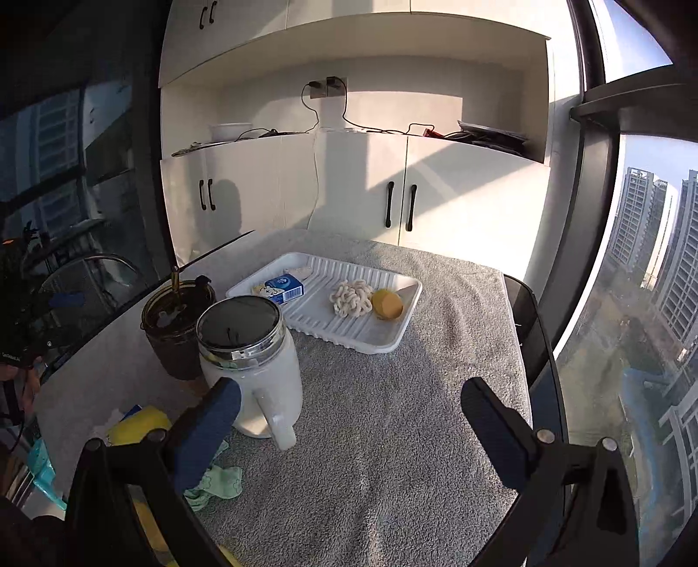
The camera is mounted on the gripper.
> Q: distance between the white tray located at [395, 345] and the grey towel located at [391, 436] (inches)? A rough figure will do.
4
> Can you see whether the white tray located at [395, 345] or the spot at pixel [257, 148] is farther from the camera?
spot at pixel [257, 148]
> Estimate how far from the lens the grey towel located at [391, 436] is. Report lengths in inches. A rough figure will do.
9
> Tell me the distance between the spot at pixel [429, 246] and the spot at pixel [477, 271]. Report lengths in inches. A rough figure will do.
7
> Ranking the spot at pixel [149, 223] and the spot at pixel [429, 246] by distance from the camera, which comes out farther?
spot at pixel [149, 223]
